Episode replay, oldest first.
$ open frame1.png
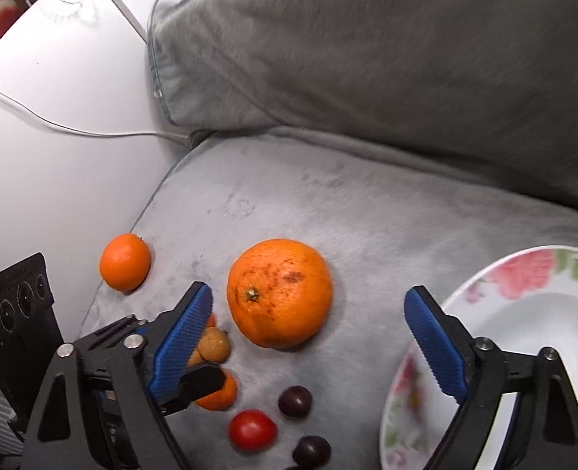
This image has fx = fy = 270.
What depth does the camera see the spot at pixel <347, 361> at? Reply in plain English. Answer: The distance from the camera to the spot at pixel <347, 361> is 157 millimetres.
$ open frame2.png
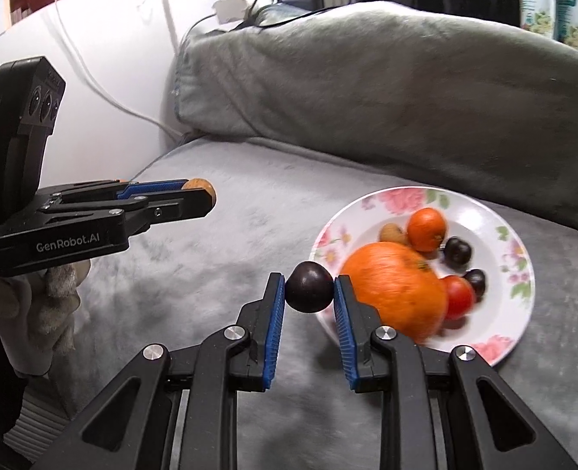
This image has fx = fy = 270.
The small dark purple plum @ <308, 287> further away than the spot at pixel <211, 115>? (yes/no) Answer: No
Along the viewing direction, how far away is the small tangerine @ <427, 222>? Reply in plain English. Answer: From the lens, the small tangerine @ <427, 222> is about 194 millimetres away.
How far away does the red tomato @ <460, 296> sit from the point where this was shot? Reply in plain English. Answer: The red tomato @ <460, 296> lies at roughly 148 millimetres from the camera.
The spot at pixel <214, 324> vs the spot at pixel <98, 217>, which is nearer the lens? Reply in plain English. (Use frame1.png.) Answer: From the camera's viewpoint, the closer of the spot at pixel <214, 324> and the spot at pixel <98, 217> is the spot at pixel <214, 324>.
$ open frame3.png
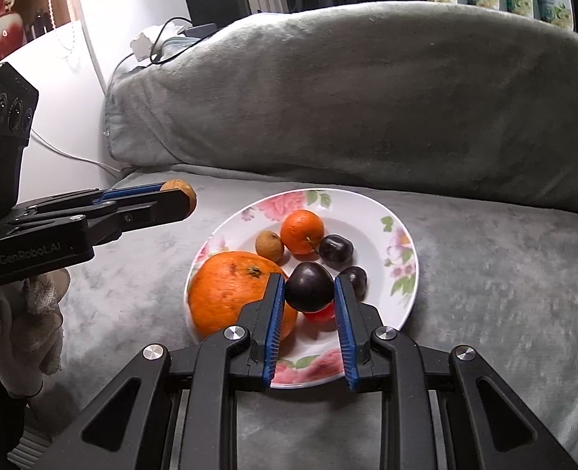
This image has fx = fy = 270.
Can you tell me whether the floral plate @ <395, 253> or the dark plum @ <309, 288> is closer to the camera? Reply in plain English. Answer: Between the floral plate @ <395, 253> and the dark plum @ <309, 288>, the one that comes first in depth is the dark plum.
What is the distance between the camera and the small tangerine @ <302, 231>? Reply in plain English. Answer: The depth at the small tangerine @ <302, 231> is 214 millimetres.
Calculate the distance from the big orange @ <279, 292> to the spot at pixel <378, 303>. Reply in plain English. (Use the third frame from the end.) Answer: In the real scene, the big orange @ <279, 292> and the spot at pixel <378, 303> are separated by 68 millimetres, point to point.
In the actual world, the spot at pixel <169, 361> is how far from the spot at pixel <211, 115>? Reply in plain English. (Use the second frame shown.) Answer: The vector from the spot at pixel <169, 361> to the spot at pixel <211, 115> has a length of 447 millimetres.
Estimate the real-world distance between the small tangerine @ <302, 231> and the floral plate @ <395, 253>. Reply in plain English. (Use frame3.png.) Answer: In the real scene, the small tangerine @ <302, 231> and the floral plate @ <395, 253> are separated by 75 millimetres, point to point.
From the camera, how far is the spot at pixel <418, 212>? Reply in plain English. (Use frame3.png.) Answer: The camera sees the spot at pixel <418, 212> at a depth of 236 millimetres.
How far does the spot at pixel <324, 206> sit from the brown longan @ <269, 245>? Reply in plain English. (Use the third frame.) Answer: A straight line from the brown longan @ <269, 245> to the spot at pixel <324, 206> would be 64 millimetres long.
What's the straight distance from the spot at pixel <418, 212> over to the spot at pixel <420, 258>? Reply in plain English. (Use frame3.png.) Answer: Straight-line distance, the spot at pixel <418, 212> to the spot at pixel <420, 258>: 58 millimetres.
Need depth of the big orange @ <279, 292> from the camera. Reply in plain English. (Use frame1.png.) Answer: The big orange @ <279, 292> is at a depth of 147 millimetres.
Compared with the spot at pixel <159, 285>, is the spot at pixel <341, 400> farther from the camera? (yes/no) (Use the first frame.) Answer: No
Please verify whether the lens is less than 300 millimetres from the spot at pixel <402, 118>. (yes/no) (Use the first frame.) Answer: Yes
